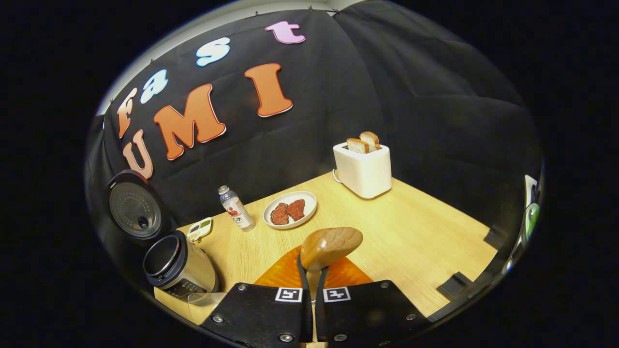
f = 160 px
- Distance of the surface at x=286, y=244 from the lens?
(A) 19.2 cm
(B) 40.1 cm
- (B) 40.1 cm
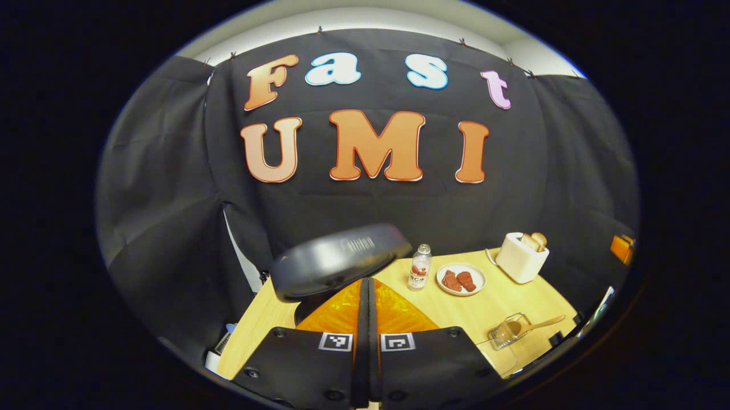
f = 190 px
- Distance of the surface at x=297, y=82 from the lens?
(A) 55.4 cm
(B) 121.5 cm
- (A) 55.4 cm
